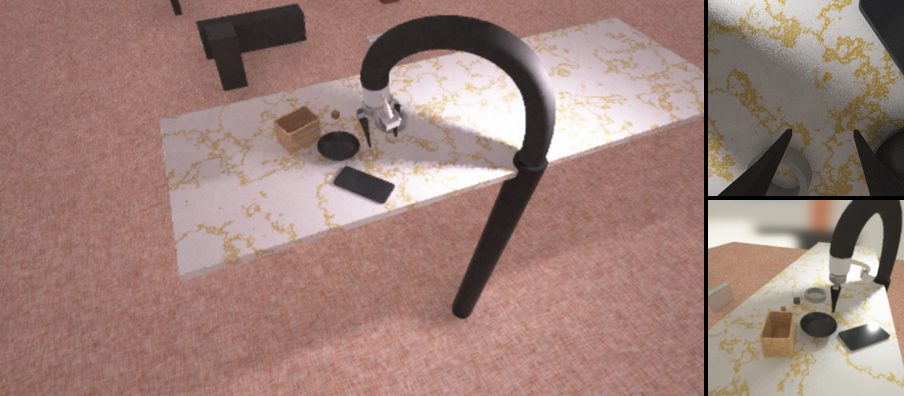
Which of the two, the spot at pixel column 743, row 16 or the spot at pixel column 724, row 157, is further from the camera? Tell me briefly.
The spot at pixel column 724, row 157 is farther.
Does the camera see the spot at pixel column 730, row 100 from a shorter distance than the spot at pixel column 826, row 77?
No
Find the depth of the spot at pixel column 831, row 29. Roughly is fine. Tell me briefly.
The depth is 15 cm.
What distance separates the spot at pixel column 826, row 77 from the spot at pixel column 715, row 172? Roughly is fine. Tell me briefly.
Close to 29 cm.
Need the closer of the spot at pixel column 715, row 172 and the spot at pixel column 871, row 33 to the camera. Tell me briefly.
The spot at pixel column 871, row 33 is closer to the camera.
Work out how far the spot at pixel column 730, row 100 is from the spot at pixel column 743, row 16. Roughly is fine. Tell me briefly.
12 cm or so.
